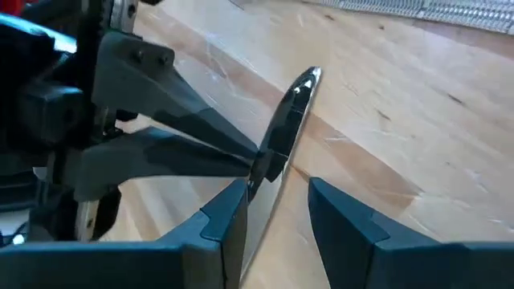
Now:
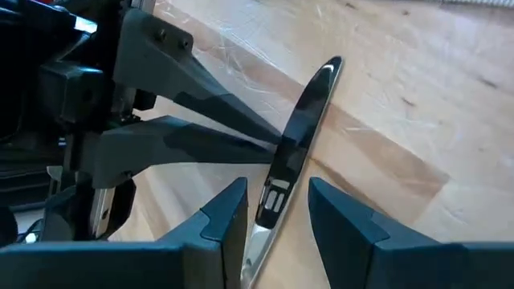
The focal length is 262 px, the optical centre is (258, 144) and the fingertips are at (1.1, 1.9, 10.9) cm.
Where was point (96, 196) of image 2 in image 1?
[80, 206]
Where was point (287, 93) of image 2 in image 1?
[269, 102]
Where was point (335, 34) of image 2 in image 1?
[315, 44]
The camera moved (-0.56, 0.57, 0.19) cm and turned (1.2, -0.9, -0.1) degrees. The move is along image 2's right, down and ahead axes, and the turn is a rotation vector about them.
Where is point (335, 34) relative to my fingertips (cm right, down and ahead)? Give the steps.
In image 1: (315, 44)
Lens distortion: small
Without the rotation = (315, 44) rotated by (-1.2, 0.9, 0.1) degrees = (319, 50)
Parallax in x = 319 - 335 = -16 px
Pixels from centre = 319 - 258 = 61 px
Depth = (focal length * move right - pixels from centre * move ahead) / parallax = (262 * (-0.56) - 61 * 0.19) / (-16) = (-146.72 - 11.59) / (-16) = -158.31 / (-16) = 9.9 cm
Right of the camera = (x - centre x) * depth / focal length = (335 - 258) * 9.9 / 262 = 2.9 cm
Down from the camera = (y - centre y) * depth / focal length = (34 - 144) * 9.9 / 262 = -4.2 cm
From the fingertips = (right, down, depth) - fingertips = (2.9, -4.2, 9.9) - (1.1, 1.9, 10.9) = (1.8, -6.1, -1.0) cm
Between the fingers? no
